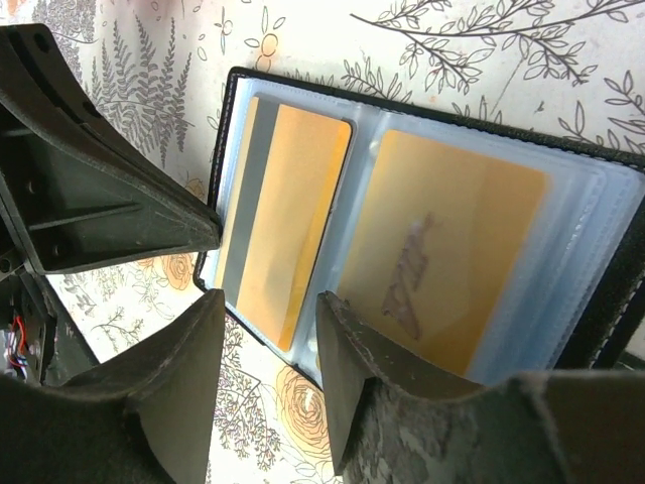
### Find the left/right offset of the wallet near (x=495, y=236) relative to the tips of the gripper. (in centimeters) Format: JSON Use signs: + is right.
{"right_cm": 5.7}

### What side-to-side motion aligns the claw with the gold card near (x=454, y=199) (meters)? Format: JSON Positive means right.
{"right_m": 0.049}

